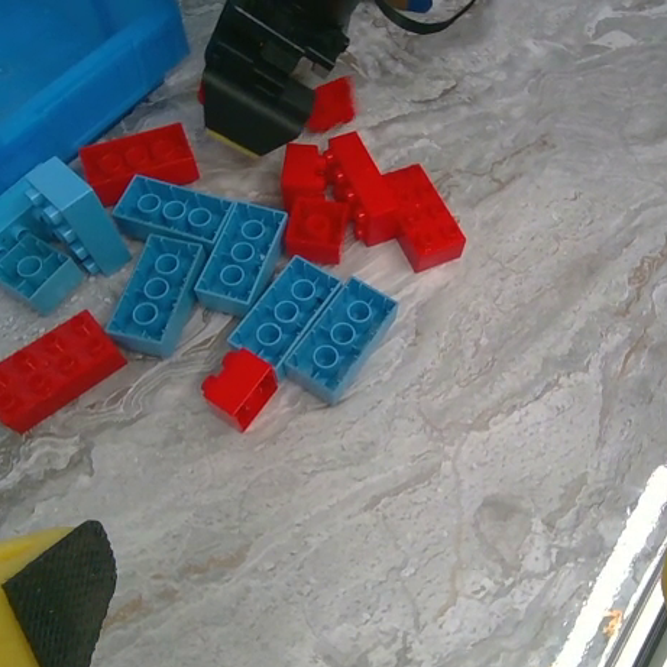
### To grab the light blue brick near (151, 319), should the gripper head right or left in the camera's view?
left

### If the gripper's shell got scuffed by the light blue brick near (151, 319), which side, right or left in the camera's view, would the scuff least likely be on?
right

